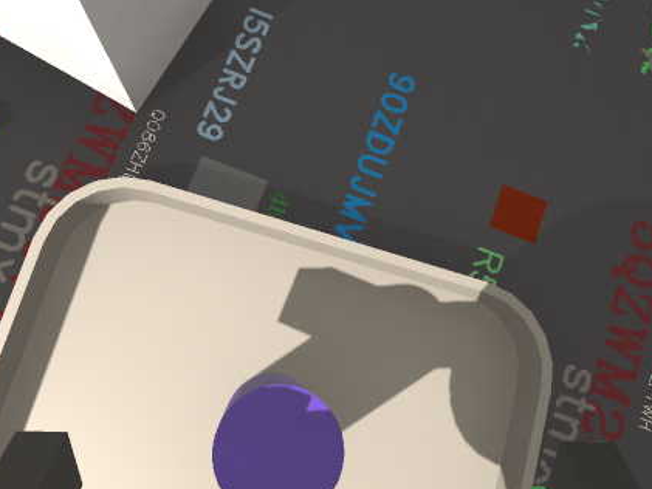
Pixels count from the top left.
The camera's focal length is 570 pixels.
> The cylinder seen at (277,449) vs the tray seen at (226,310): is the first one farther from the camera?
A) Yes
B) No
B
> Using depth, how far is the cylinder seen at (277,449) from the tray seen at (226,310)?
A) 1 cm
B) 7 cm
C) 2 cm
D) 4 cm
B
> What distance is the surface at (511,358) from the camera at?
A) 67 cm
B) 46 cm
C) 22 cm
D) 32 cm
C
> Is the surface at (576,384) further away from the camera than the surface at (107,73)?
A) Yes
B) No
A
> Could you check if the surface at (448,362) is closer to the camera than 9 cm?
A) No
B) Yes
A
> How far do you reckon the surface at (178,283) is from the surface at (174,232) in centimetres? No need to be exact.
2 cm
> Quick one: depth of the surface at (476,119)?
A) 38 cm
B) 60 cm
C) 96 cm
D) 24 cm
D
